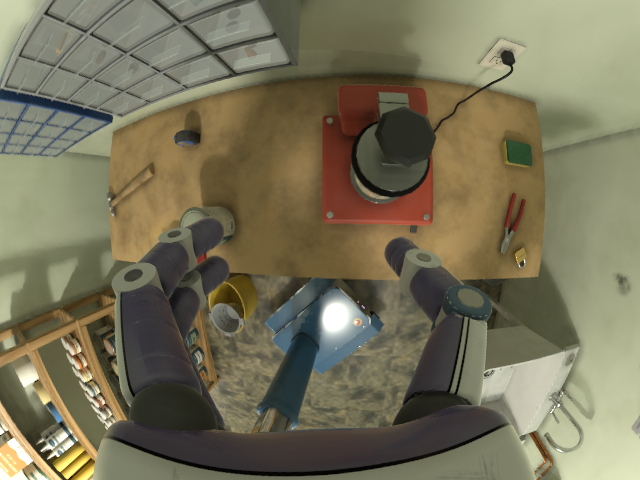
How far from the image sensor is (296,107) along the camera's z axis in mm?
589

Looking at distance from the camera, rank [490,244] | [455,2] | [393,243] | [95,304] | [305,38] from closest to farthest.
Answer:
[393,243] → [455,2] → [305,38] → [490,244] → [95,304]

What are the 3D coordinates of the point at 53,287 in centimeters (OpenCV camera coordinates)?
(-137.8, 24.6, 68.4)

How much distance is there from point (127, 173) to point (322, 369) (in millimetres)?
1541

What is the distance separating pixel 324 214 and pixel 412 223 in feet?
0.664

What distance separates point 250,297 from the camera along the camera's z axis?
1539mm

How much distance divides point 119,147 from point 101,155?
1.887 feet

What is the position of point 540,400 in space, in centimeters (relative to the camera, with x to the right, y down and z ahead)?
(106.0, 77.1, 62.7)

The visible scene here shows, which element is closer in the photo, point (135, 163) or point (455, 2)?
point (455, 2)

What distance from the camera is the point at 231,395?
1.878 m

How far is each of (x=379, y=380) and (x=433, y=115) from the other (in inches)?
70.59

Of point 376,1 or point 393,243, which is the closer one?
point 393,243

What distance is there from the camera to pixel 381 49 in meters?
0.421

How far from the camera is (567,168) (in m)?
0.713

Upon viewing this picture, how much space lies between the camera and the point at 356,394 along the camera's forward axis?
167.0 centimetres

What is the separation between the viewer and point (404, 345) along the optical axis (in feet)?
5.102

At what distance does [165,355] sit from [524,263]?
80.7cm

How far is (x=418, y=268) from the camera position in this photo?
4.00 inches

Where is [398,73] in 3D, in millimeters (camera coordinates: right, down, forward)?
(211, -447, 521)

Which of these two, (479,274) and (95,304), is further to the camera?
(95,304)

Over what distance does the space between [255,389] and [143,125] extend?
2.096 metres

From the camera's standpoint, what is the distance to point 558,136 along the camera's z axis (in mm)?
633

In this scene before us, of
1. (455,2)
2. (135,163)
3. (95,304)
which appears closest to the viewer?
(455,2)
